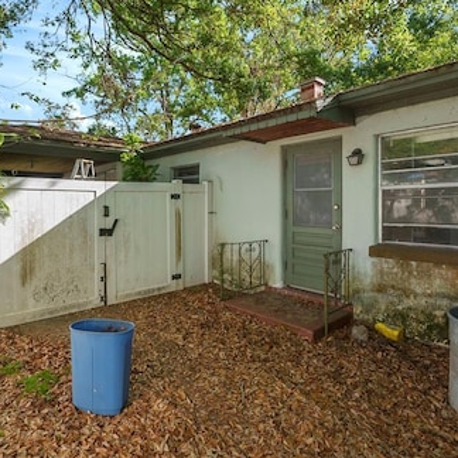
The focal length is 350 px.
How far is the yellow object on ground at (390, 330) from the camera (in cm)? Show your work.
Edges: (373, 327), (403, 337)
True size ≈ 37.2 cm
Size in the image = √((403 - 373)² + (337 - 327)²) = 32 px
Depth = focal length × true size / size in the image = 350 × 37.2 / 32 = 406.9 cm
